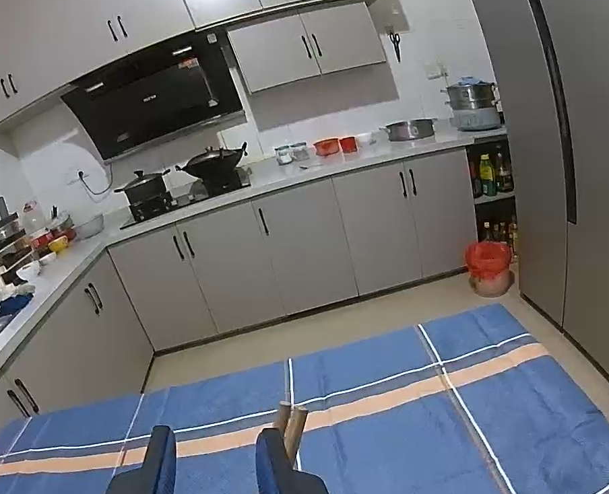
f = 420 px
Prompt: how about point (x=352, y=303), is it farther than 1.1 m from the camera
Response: yes

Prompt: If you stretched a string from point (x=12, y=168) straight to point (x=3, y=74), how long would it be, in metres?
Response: ~0.66 m

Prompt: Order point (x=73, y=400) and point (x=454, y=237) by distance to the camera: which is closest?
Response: point (x=73, y=400)

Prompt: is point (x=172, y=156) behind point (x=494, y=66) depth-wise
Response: yes

